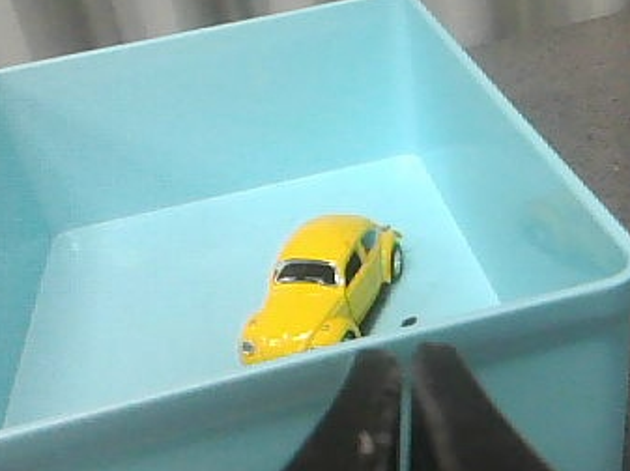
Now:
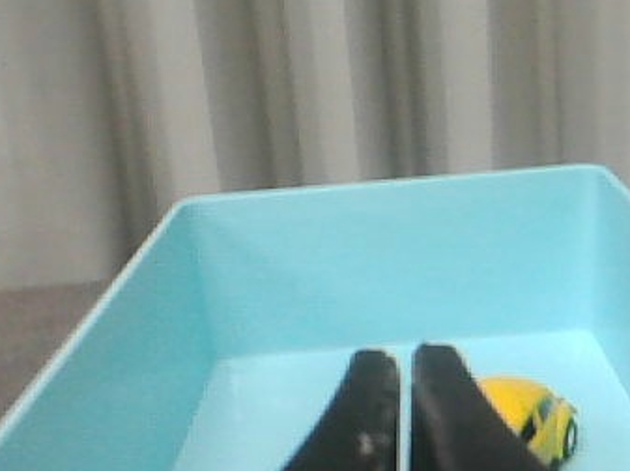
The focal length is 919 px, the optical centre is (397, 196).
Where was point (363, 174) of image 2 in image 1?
[179, 20]
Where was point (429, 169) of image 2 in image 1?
[249, 5]
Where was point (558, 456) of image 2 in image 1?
[386, 282]
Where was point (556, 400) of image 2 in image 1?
[380, 230]
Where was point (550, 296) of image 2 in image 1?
[375, 125]
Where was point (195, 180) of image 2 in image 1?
[1, 48]
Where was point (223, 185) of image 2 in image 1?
[32, 50]
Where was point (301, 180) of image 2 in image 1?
[118, 33]
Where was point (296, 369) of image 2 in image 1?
[135, 230]
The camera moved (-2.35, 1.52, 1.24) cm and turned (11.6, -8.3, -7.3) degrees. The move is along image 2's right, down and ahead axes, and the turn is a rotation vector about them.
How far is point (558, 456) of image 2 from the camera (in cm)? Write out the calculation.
In image 1: (386, 282)
Lens distortion: small
Without the rotation = (386, 282) rotated by (-11.6, 8.3, 7.3) degrees = (499, 484)
Disparity in x = 499 - 558 = -59 px
Pixels from centre = 499 - 397 = 102 px
Depth = (focal length * move right - pixels from centre * move ahead) / disparity = (919 * (-2.35) - 102 * 1.24) / (-59) = (-2159.65 - 126.48) / (-59) = -2286.13 / (-59) = 38.7 cm
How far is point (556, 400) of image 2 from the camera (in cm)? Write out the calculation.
In image 1: (380, 230)
Lens distortion: small
Without the rotation = (380, 230) rotated by (-11.6, 8.3, 7.3) degrees = (499, 427)
Disparity in x = 499 - 556 = -57 px
Pixels from centre = 499 - 397 = 102 px
Depth = (focal length * move right - pixels from centre * move ahead) / disparity = (919 * (-2.35) - 102 * 1.24) / (-57) = (-2159.65 - 126.48) / (-57) = -2286.13 / (-57) = 40.1 cm
